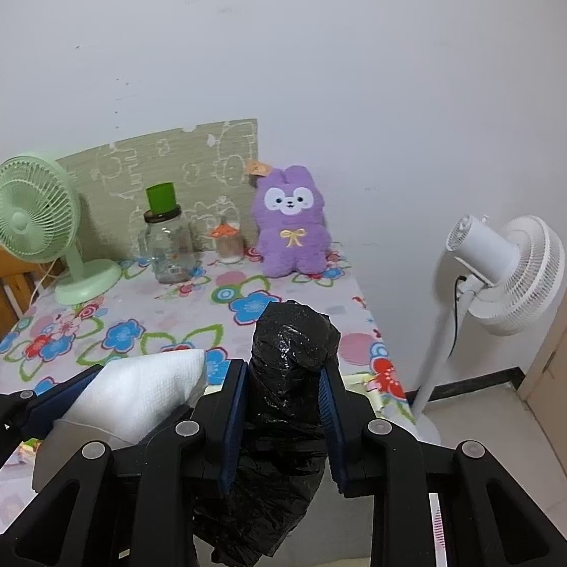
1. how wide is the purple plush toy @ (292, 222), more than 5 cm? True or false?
true
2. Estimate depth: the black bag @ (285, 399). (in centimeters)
approx. 10.5 cm
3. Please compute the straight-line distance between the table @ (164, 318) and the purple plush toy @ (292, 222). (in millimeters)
approx. 275 mm
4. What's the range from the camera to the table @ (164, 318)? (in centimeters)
approx. 47.9 cm
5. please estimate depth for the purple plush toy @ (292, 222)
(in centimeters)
approx. 54.2 cm
